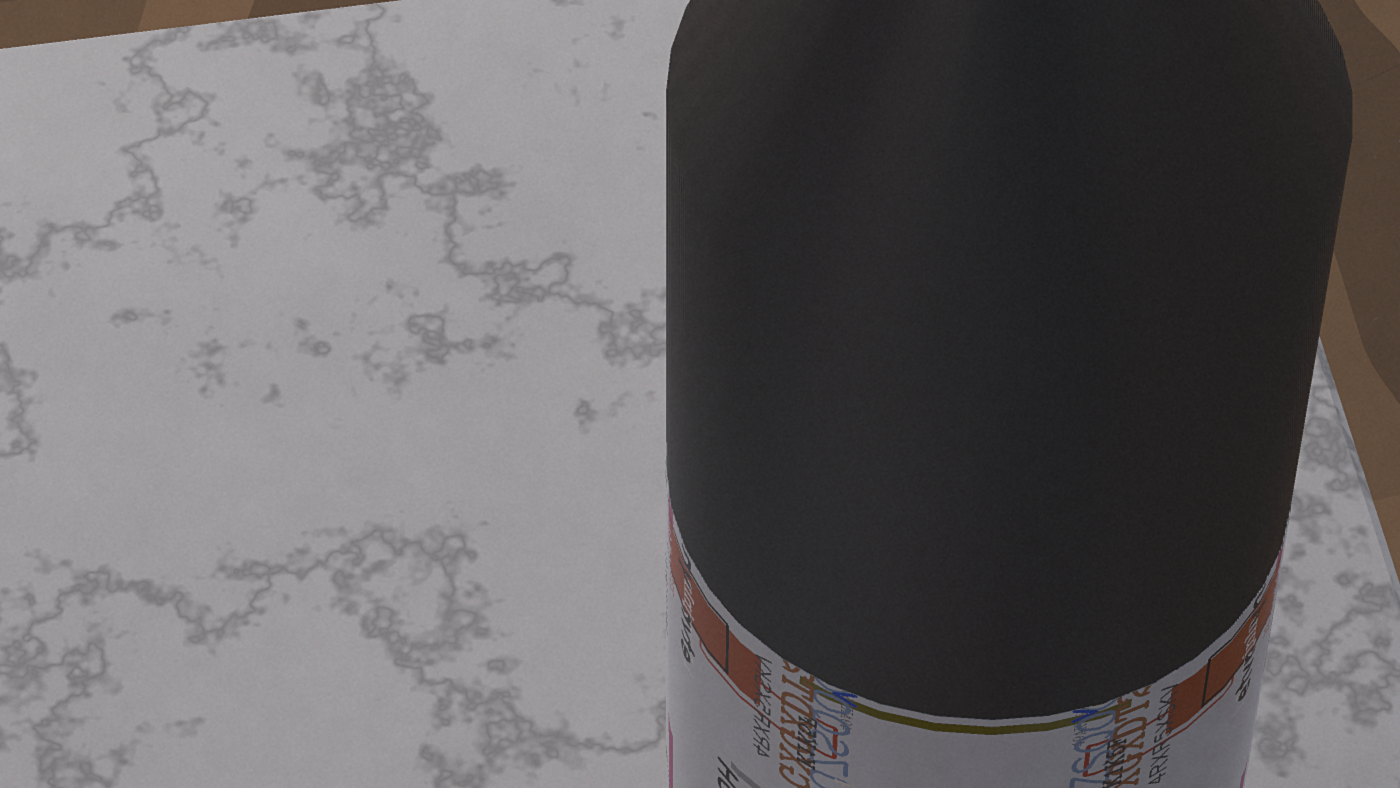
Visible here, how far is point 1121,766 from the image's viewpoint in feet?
2.19

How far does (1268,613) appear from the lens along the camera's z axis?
678 mm

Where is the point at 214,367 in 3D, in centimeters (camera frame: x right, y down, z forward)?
(-8.9, -0.5, 88.6)

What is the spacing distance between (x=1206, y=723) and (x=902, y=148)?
129 mm

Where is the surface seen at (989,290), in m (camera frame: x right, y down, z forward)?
(0.035, -0.013, 0.586)

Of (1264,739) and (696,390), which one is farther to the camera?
(1264,739)

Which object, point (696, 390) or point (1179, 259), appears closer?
point (1179, 259)

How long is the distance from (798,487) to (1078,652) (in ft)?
0.15

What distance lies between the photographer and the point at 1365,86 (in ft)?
5.91

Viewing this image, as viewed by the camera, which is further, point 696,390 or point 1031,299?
point 696,390

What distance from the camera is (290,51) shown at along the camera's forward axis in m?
0.94

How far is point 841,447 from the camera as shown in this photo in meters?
0.61

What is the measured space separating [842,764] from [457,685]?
0.610ft

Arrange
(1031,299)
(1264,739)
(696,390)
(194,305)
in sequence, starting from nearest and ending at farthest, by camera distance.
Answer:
(1031,299)
(696,390)
(1264,739)
(194,305)

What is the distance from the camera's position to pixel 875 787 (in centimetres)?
66.7

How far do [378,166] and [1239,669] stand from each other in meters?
0.29

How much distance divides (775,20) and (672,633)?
0.427 feet

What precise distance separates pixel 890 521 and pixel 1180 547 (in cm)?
4.0

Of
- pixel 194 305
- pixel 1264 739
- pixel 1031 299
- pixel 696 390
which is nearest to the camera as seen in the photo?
pixel 1031 299

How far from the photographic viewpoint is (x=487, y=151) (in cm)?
91.9

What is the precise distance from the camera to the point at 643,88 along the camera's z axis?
0.93 m

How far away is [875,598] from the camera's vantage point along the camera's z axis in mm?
634

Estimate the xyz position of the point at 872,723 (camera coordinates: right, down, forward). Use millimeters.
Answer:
(23, 45, 656)
